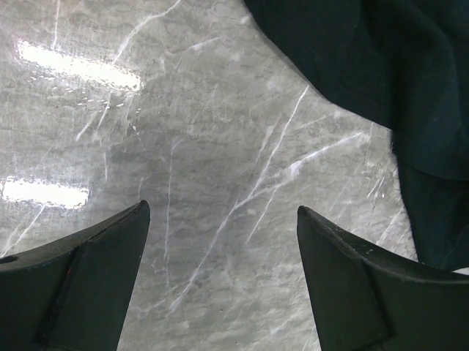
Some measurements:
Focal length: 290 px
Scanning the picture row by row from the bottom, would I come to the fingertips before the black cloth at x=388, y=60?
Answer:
Yes.
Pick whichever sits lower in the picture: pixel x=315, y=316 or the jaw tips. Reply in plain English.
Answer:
In the picture, pixel x=315, y=316 appears lower than the jaw tips.
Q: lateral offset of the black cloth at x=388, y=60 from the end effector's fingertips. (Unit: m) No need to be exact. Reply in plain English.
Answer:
Roughly 0.15 meters right.
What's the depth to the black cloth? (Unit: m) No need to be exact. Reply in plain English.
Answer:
Somewhere near 0.27 meters.
